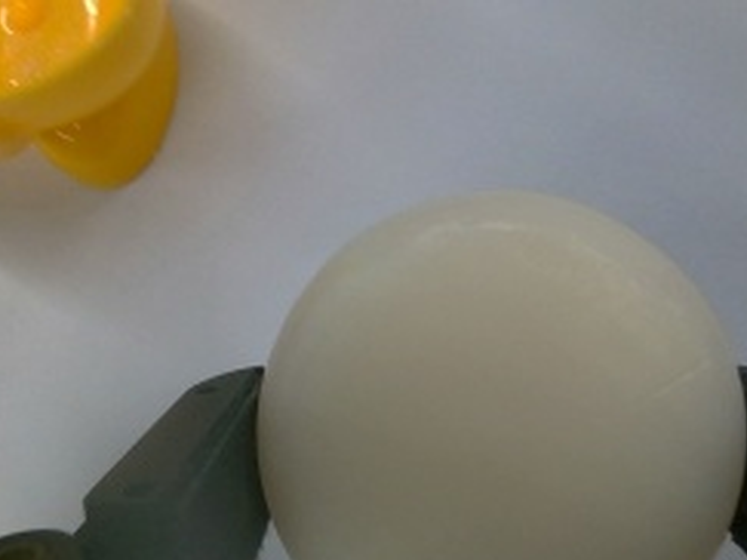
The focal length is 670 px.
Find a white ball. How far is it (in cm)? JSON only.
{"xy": [502, 398], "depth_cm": 7.4}
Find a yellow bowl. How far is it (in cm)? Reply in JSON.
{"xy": [7, 72], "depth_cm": 10.5}
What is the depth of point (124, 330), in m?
0.157
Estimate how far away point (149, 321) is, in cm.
15.7
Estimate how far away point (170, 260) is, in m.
0.157
